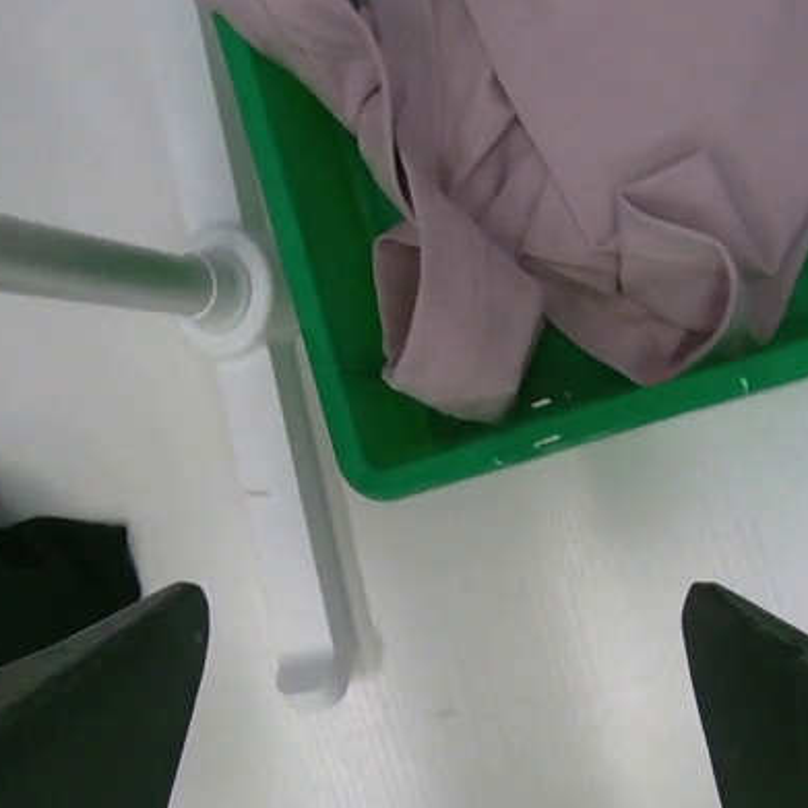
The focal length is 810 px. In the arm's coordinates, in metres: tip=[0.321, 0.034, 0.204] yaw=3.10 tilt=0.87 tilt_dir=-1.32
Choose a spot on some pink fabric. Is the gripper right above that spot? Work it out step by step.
Pink fabric: at (604, 158)
Spot straight below the gripper: (600, 511)
Error right in the image: about 0.004 m
Error up in the image: about 0.130 m
Image right, in the arm's axes = (cos(yaw), sin(yaw)) = (cos(3.10), sin(3.10)) = (-0.999, 0.042)
Image up, in the arm's axes = (-sin(yaw), cos(yaw)) = (-0.042, -0.999)
Move = error right * image right + error up * image up = 0.004 * (-0.999, 0.042) + 0.130 * (-0.042, -0.999) = (-0.009, -0.130) m
Goal = tip + move = (0.321, 0.034) + (-0.009, -0.130) = (0.312, -0.096) m
Length of the move = sqrt((-0.009)^2 + (-0.130)^2) = 0.130 m
Lined up (within 0.02 m)? 0.130 >= 0.02, so no
